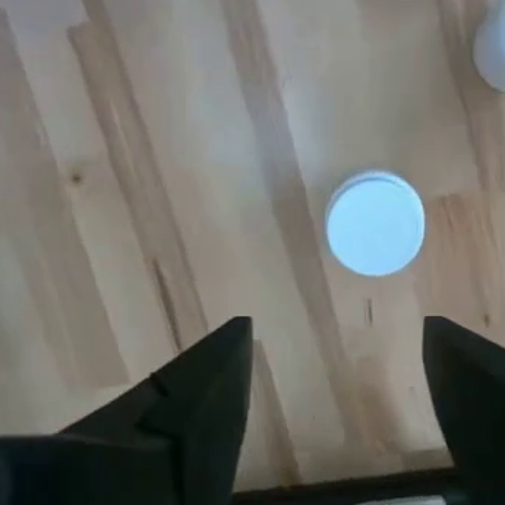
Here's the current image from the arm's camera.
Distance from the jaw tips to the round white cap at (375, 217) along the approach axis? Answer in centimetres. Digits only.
7.1
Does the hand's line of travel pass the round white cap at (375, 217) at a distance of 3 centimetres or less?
yes
